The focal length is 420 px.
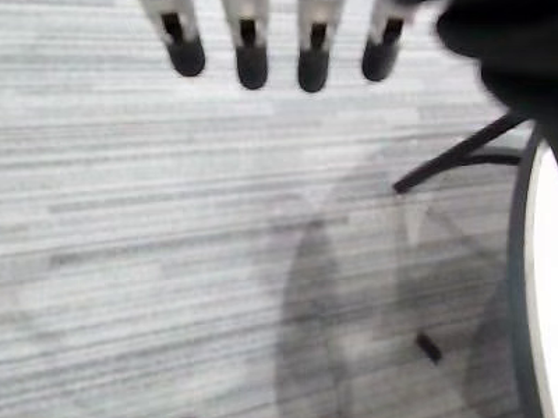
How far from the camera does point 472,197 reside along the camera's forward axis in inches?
23.10

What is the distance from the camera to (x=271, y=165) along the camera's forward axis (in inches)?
20.60

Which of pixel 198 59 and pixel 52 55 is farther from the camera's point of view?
pixel 52 55

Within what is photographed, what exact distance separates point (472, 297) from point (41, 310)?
1.614 feet

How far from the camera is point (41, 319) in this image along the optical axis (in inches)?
16.54

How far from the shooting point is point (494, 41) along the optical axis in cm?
8.0

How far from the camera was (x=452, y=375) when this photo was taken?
50.8cm

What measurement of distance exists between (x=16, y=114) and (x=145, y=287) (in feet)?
0.769

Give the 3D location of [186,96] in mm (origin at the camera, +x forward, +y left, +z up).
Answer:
(518, 114, 140)

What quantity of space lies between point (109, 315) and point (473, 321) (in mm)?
427

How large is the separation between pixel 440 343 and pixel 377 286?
0.102 meters

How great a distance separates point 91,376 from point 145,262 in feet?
0.376

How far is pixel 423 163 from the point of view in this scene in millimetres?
581

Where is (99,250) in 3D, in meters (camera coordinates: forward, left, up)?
(0.448, 0.185, -0.042)

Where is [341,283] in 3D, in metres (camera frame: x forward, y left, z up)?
(0.504, -0.074, -0.088)

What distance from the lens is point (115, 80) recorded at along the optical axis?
500mm

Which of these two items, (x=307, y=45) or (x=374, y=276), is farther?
(x=374, y=276)

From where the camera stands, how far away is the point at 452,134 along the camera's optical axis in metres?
0.609

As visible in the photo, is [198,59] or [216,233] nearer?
[198,59]

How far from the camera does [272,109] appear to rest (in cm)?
54.5

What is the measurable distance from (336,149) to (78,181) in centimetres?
31.0
